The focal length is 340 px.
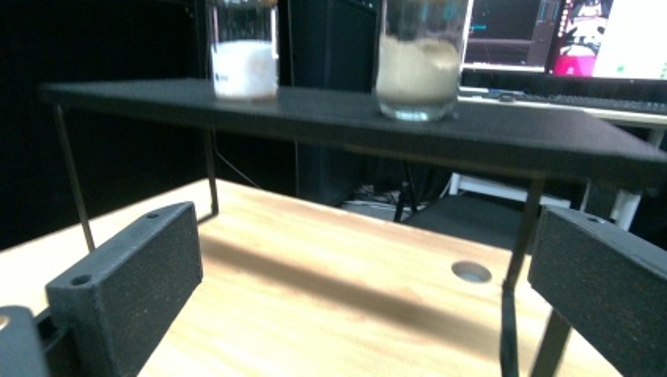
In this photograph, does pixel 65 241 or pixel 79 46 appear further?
pixel 79 46

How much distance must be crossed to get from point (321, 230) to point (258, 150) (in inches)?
56.18

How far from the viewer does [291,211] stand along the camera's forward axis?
426 millimetres

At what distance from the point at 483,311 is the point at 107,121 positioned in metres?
1.265

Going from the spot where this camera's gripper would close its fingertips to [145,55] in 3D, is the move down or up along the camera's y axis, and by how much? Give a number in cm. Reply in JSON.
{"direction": "up", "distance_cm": 50.6}

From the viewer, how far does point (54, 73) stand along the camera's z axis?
40.33 inches

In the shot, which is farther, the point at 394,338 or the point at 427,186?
the point at 427,186

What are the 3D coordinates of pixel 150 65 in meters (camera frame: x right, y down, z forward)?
(-0.700, -0.473, 1.303)

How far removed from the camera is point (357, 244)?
1.177 feet

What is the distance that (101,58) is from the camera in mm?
1142

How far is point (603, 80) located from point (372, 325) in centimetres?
222.0

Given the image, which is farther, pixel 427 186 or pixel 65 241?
pixel 427 186

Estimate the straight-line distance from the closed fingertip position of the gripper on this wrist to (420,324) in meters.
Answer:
0.179

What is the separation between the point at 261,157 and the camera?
1772mm

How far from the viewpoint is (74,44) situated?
1060 mm

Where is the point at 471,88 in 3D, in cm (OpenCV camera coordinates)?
(85.2, -61.5, 210.2)

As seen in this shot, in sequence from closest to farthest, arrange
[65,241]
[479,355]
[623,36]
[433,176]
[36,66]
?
[479,355] < [65,241] < [36,66] < [623,36] < [433,176]

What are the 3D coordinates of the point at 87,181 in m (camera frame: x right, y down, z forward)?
(-0.800, -0.022, 1.105)

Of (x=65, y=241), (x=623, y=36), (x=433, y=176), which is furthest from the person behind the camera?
(x=433, y=176)

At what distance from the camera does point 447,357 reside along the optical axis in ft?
0.747

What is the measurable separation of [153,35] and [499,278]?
1.441 meters

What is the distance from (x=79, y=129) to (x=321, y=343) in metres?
1.188

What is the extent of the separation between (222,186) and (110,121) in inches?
35.48

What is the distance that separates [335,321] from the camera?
0.823 feet

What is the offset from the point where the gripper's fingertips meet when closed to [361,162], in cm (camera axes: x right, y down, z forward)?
(22.2, -21.8, 271.4)

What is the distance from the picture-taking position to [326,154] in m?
2.161

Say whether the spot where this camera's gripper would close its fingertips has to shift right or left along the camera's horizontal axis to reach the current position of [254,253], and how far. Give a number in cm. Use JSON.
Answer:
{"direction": "left", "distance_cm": 8.6}
